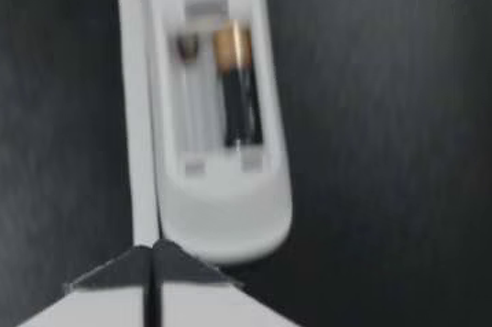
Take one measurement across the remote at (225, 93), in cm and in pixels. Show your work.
True size ≈ 4.3 cm
Opposite edges: (153, 100), (277, 89)
Apparent size = √((277 − 153)² + (100 − 89)²) = 124 px
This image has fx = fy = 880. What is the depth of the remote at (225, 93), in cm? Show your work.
Depth = focal length × true size ÷ apparent size = 880 × 4.3 ÷ 124 = 30.5 cm
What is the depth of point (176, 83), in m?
0.317
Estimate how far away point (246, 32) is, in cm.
31.4
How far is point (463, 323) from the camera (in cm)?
31.2
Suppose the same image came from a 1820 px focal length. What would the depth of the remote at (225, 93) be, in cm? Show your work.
Depth = focal length × true size ÷ apparent size = 1820 × 4.3 ÷ 124 = 63.1 cm
